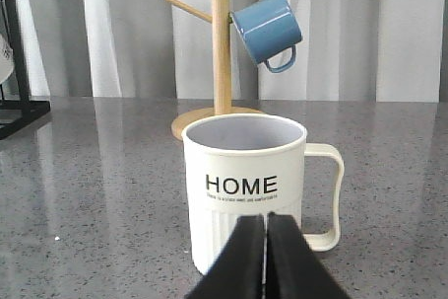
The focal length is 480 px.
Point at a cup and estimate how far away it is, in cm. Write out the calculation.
Location: (268, 28)
Edges: (246, 47), (297, 22)
Span in the image = sqrt((297 - 246)^2 + (47 - 22)^2) = 57 px
Real span: about 6.8 cm
Distance from the camera = focal length * real span / span in the image = 480 * 6.8 / 57 = 57.3 cm
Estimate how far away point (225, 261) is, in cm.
9.4
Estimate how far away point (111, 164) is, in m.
0.519
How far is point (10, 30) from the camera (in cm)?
61.6
